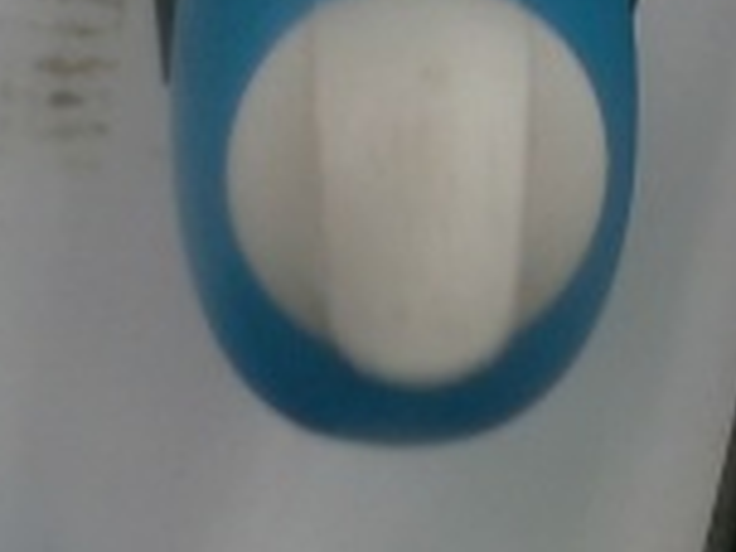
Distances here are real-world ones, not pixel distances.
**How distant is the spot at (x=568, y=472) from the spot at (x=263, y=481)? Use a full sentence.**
A straight line from the spot at (x=263, y=481) to the spot at (x=568, y=472) would be 0.103 metres long.

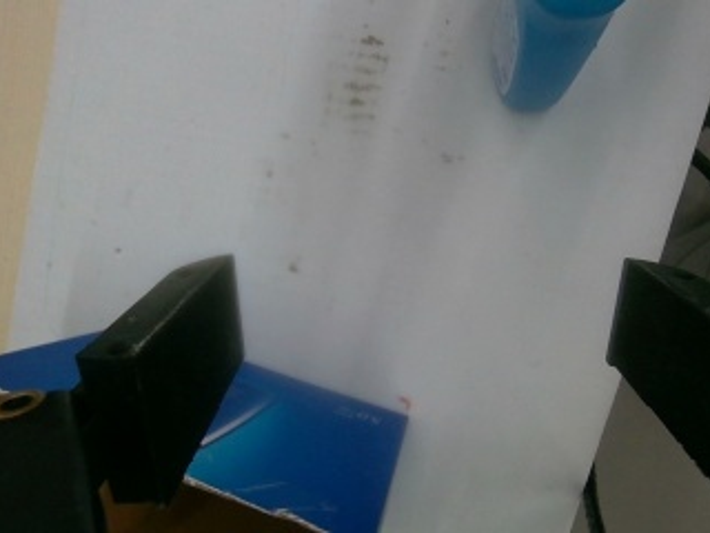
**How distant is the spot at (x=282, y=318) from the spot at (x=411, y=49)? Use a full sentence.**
A straight line from the spot at (x=411, y=49) to the spot at (x=282, y=318) would be 0.225 metres long.

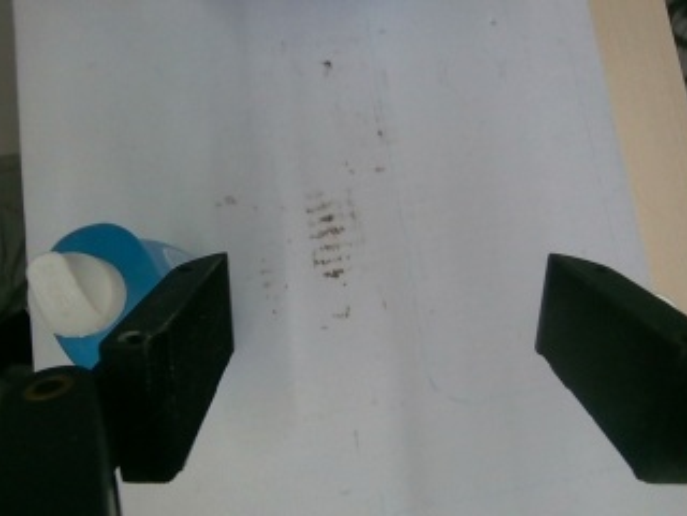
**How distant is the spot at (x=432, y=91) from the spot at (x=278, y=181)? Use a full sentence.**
A straight line from the spot at (x=278, y=181) to the spot at (x=432, y=91) would be 0.155 metres long.

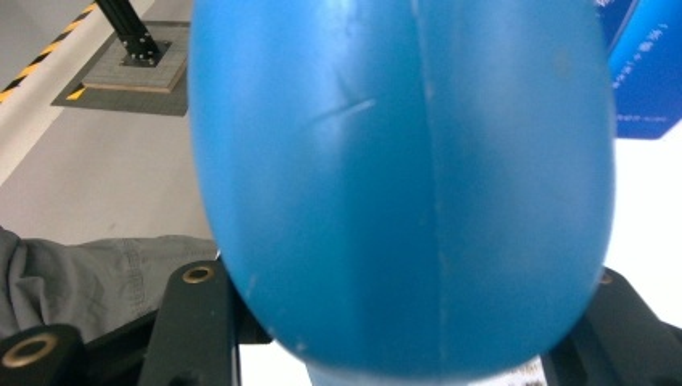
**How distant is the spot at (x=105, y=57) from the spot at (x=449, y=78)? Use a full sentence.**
A straight line from the spot at (x=449, y=78) to the spot at (x=105, y=57) would be 1.835 metres long.

